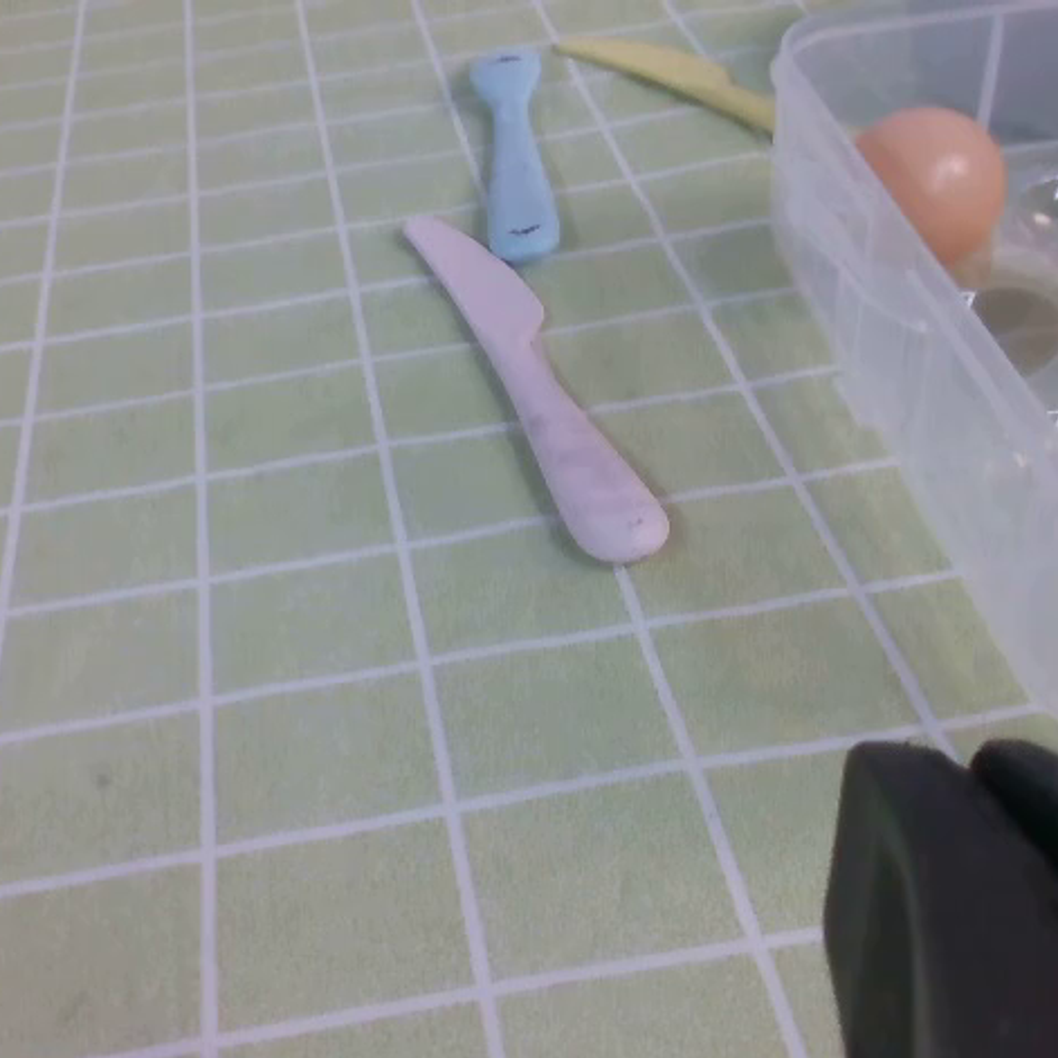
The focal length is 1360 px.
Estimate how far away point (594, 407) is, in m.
0.356
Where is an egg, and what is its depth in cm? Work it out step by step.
Pixel: (935, 158)
Edges: (902, 110), (990, 237)
Size in pixels = sqrt((990 - 902)^2 + (237 - 110)^2) = 155 px
True size: about 4.1 cm
Distance = focal length * true size / size in pixels = 1360 * 4.1 / 155 = 36.0 cm
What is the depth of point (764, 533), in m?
0.315
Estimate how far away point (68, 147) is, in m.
0.512
